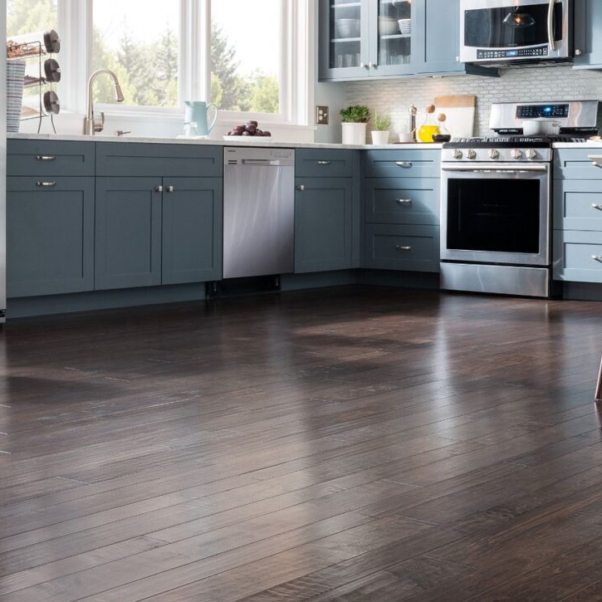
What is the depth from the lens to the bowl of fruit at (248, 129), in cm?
765.2
